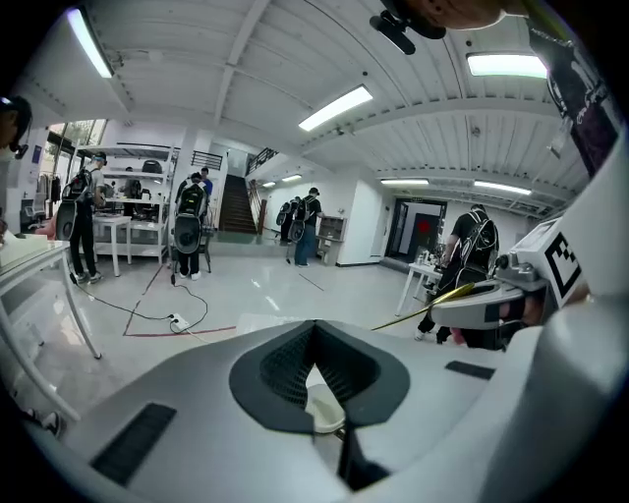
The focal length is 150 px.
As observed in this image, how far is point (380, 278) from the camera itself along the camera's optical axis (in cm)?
357.2

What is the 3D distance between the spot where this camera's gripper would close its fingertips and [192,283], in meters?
2.286

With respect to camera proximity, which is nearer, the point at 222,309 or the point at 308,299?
the point at 222,309

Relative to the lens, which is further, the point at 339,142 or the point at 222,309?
the point at 339,142

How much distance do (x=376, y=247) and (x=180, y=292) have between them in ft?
17.077

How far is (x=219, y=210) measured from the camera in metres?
4.457

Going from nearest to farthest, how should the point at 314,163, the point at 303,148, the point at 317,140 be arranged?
the point at 317,140
the point at 303,148
the point at 314,163

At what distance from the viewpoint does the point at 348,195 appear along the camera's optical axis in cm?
368.0

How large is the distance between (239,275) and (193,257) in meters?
0.785

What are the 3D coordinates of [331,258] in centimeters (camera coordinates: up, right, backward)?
(-22.3, 50.0, -383.1)

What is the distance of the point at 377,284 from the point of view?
3.102 metres

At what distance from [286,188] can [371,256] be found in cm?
415.6

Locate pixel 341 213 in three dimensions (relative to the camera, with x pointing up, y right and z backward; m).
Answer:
(0.979, 0.770, -3.830)

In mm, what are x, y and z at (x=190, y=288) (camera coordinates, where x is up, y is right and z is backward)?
(-483, -1549, -1532)

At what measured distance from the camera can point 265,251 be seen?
11.871 feet

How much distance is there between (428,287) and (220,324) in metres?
4.013

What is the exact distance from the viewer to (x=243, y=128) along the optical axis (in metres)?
2.444

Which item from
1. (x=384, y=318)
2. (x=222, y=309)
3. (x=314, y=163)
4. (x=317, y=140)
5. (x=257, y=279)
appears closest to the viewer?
(x=222, y=309)

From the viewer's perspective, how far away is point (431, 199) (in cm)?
397.2

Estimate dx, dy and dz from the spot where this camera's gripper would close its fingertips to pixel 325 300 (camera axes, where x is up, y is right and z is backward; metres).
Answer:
(-0.671, 0.184, -1.968)

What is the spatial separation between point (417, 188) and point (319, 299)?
4252mm

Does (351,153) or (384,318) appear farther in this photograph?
(351,153)

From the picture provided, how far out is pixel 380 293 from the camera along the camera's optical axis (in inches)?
103.52

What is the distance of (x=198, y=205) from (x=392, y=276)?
15.019 ft

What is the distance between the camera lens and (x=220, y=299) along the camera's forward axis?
1539 millimetres

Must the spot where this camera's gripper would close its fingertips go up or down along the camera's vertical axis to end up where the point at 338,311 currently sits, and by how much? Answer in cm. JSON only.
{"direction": "down", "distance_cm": 74.6}

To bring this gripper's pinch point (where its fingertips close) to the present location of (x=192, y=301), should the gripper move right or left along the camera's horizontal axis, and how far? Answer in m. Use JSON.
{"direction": "left", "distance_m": 1.345}
